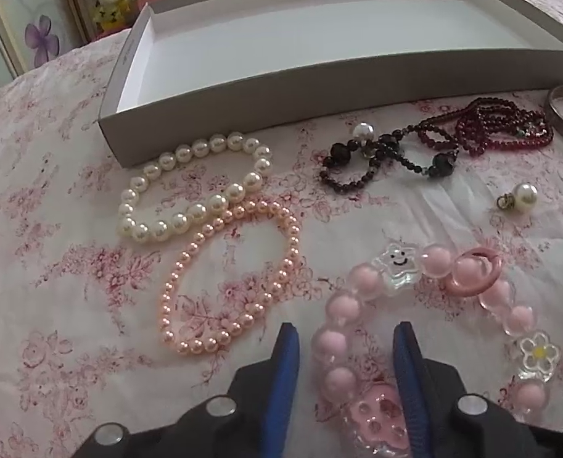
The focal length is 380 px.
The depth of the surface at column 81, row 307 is 152mm.
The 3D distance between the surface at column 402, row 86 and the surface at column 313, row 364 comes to 154mm.
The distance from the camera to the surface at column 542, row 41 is 235mm.
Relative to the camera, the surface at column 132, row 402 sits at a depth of 123mm.
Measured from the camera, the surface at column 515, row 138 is 179mm away.
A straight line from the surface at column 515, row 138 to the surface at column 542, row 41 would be 149mm long.
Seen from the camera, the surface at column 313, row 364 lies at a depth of 125mm.
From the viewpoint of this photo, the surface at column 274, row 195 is 174mm away.
